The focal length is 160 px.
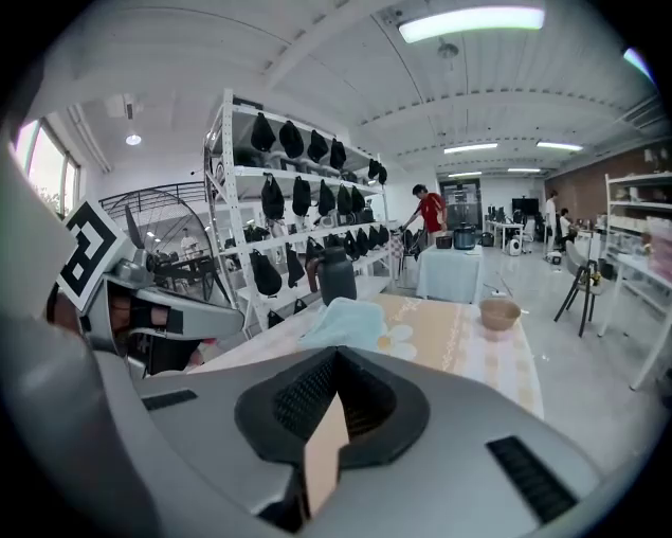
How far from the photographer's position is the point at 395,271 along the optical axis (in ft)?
8.48

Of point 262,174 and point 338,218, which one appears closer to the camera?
point 262,174

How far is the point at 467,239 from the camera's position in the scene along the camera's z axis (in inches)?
55.30

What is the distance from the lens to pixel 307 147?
1.14 meters

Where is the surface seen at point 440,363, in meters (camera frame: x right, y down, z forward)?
(0.217, 0.198, 0.265)

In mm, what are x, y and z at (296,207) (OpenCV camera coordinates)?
(-253, -398, 968)

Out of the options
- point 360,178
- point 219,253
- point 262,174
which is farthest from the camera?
point 360,178

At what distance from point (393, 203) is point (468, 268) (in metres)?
4.50

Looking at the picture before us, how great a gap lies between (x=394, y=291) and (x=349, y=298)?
192.3cm

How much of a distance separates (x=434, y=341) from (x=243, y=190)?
53.35 inches

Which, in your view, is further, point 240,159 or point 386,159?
point 386,159

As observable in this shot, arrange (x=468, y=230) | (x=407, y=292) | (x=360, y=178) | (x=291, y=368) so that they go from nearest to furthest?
(x=291, y=368) → (x=468, y=230) → (x=360, y=178) → (x=407, y=292)

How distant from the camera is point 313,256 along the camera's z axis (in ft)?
3.44

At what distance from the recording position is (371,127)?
2.32 m

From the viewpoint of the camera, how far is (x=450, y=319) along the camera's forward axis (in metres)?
0.39

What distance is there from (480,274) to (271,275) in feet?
5.70

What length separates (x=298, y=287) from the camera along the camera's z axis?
106.7cm

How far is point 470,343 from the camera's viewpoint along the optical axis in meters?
0.28

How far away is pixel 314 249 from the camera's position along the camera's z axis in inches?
41.55

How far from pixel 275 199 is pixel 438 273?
1617mm

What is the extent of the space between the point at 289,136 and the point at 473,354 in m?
1.33

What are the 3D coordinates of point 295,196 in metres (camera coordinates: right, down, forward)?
(-0.256, -0.460, 0.940)
